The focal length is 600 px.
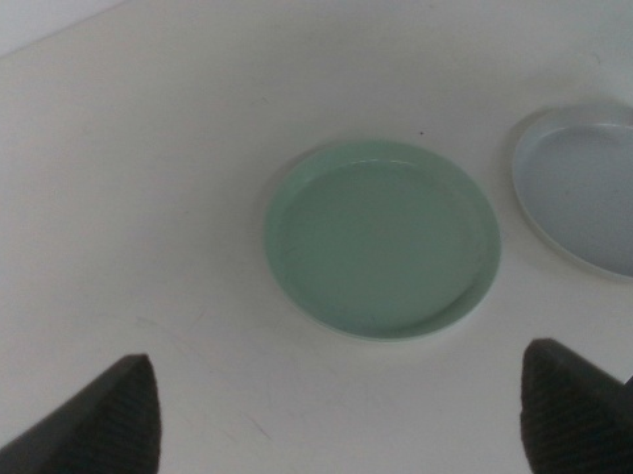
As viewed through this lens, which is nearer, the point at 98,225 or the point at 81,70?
the point at 98,225

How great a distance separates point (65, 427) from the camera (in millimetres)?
88

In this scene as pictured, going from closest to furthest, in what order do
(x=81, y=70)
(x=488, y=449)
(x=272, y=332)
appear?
1. (x=488, y=449)
2. (x=272, y=332)
3. (x=81, y=70)

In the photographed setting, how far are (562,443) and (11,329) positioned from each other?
0.423 meters

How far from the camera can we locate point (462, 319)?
43.0 cm

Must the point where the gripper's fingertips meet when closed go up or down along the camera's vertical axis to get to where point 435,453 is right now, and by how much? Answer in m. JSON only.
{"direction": "down", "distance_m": 0.109}

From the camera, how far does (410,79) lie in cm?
57.9

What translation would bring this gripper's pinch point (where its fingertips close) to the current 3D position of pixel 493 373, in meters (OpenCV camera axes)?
(0.115, 0.065, 0.289)

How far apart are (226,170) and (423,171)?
170mm

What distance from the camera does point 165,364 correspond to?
416mm

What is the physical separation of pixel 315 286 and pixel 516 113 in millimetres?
262

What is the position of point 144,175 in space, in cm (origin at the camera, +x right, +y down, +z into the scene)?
(-14.6, -5.2, 51.3)

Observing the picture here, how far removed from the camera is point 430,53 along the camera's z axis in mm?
600

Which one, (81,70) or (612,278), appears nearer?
(612,278)

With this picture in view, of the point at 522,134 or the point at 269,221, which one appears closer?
the point at 269,221

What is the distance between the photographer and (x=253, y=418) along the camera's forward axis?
0.394 metres

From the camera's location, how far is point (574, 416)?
95 millimetres

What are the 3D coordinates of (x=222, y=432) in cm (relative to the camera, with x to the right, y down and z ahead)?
(-6.1, 12.7, 38.9)

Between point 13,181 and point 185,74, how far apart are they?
0.184m

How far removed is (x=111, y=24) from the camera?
632 mm

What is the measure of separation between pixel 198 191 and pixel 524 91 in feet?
1.049

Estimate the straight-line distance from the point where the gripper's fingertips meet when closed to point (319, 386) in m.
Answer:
0.296

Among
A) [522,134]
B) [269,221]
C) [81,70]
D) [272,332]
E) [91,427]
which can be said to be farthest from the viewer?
[81,70]

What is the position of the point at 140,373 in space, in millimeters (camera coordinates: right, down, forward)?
(-31, 24, 107)

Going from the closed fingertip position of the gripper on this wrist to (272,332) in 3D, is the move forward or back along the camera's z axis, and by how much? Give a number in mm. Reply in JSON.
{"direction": "forward", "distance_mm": 310}

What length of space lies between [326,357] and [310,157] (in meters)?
0.174

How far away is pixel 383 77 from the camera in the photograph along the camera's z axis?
0.582m
